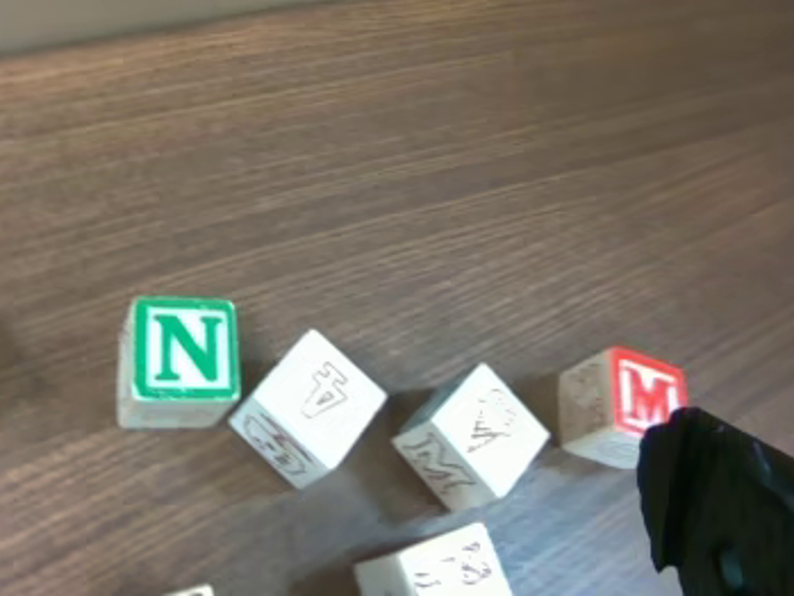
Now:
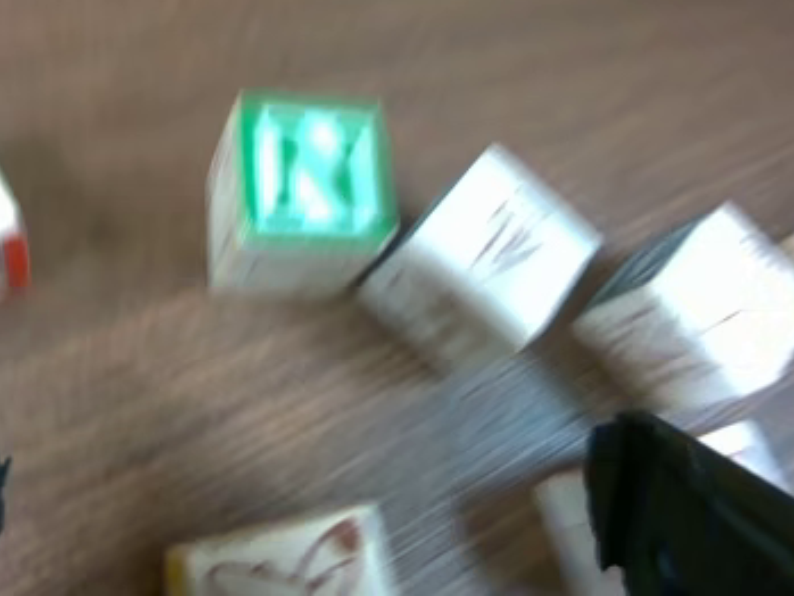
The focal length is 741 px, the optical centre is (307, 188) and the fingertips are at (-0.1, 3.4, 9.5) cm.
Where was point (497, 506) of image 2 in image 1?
[322, 584]
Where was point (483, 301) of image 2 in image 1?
[302, 440]
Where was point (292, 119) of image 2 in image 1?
[170, 315]
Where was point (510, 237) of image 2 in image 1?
[324, 392]
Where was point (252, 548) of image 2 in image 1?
out of view
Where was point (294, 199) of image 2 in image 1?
[172, 369]
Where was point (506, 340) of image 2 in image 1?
[320, 467]
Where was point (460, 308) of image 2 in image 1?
[288, 444]
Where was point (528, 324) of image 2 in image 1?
[335, 457]
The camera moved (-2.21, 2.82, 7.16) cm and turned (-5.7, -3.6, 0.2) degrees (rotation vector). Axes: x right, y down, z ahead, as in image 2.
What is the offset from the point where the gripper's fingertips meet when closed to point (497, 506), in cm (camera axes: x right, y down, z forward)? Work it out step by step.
Match in image 1: (322, 584)
Lens distortion: small
With the camera's turn undone = (322, 584) rotated by (5.7, 3.6, -0.2) degrees = (368, 495)
Shift in x = 368 - 497 = -129 px
Pixels from centre = 368 - 307 = 61 px
Depth = (focal length * move right - pixels from centre * move ahead) / shift = (741 * (-2.21) - 61 * 7.16) / (-129) = (-1637.61 - 436.76) / (-129) = -2074.37 / (-129) = 16.1 cm
Right of the camera = (x - centre x) * depth / focal length = (497 - 307) * 16.1 / 741 = 4.1 cm
Down from the camera = (y - centre y) * depth / focal length = (506 - 188) * 16.1 / 741 = 6.9 cm
Offset = (right, down, depth) - fingertips = (4.1, 6.9, 16.1) - (-0.1, 3.4, 9.5) = (4.2, 3.5, 6.6) cm
Would the fingertips close on that exact spot? no
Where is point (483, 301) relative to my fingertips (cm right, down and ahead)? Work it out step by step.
Match in image 1: (302, 440)
Lens distortion: small
With the camera's turn undone = (302, 440) rotated by (5.7, 3.6, -0.2) degrees = (349, 360)
Shift in x = 349 - 483 = -134 px
Pixels from centre = 349 - 307 = 42 px
Depth = (focal length * move right - pixels from centre * move ahead) / shift = (741 * (-2.21) - 42 * 7.16) / (-134) = (-1637.61 - 300.72) / (-134) = -1938.33 / (-134) = 14.5 cm
Right of the camera = (x - centre x) * depth / focal length = (483 - 307) * 14.5 / 741 = 3.4 cm
Down from the camera = (y - centre y) * depth / focal length = (301 - 188) * 14.5 / 741 = 2.2 cm
Offset = (right, down, depth) - fingertips = (3.4, 2.2, 14.5) - (-0.1, 3.4, 9.5) = (3.5, -1.2, 5.0) cm
Would the fingertips close on that exact spot? no
